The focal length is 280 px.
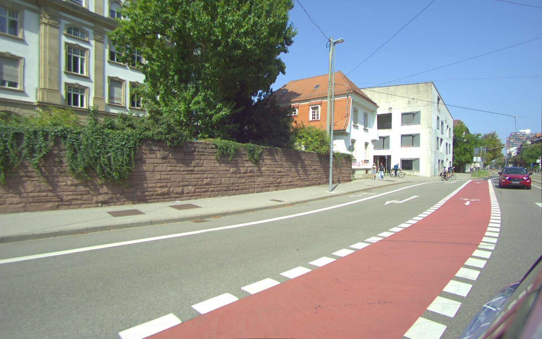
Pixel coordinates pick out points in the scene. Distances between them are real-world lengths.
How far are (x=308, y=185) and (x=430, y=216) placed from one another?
34.3 feet

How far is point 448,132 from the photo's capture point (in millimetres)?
54818

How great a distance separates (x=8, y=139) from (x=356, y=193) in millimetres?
15006

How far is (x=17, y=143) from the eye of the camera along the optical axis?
8.14 m

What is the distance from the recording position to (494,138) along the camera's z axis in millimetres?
79119

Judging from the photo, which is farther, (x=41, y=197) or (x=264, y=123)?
(x=264, y=123)

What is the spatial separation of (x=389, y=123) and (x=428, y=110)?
5783 millimetres

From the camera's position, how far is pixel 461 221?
7.84 m

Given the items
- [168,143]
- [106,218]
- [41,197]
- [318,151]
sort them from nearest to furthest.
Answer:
[106,218] < [41,197] < [168,143] < [318,151]

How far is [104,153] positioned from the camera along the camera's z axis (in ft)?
30.3

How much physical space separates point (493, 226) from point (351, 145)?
61.4ft

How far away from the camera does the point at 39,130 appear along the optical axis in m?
8.36

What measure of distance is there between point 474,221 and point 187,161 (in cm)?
1000

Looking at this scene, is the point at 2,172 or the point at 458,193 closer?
the point at 2,172

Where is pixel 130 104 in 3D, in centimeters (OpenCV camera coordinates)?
(-1514, -659, 3099)

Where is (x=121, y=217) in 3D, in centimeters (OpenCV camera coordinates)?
(-411, 138, 791)

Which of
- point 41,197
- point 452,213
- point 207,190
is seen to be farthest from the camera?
point 207,190

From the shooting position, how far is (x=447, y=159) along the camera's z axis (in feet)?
181

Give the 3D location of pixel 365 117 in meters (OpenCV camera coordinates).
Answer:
(10.48, -5.08, 30.09)

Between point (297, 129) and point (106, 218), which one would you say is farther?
point (297, 129)

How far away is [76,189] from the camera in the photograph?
9.01 meters

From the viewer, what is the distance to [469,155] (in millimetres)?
63429

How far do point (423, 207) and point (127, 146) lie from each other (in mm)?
10980
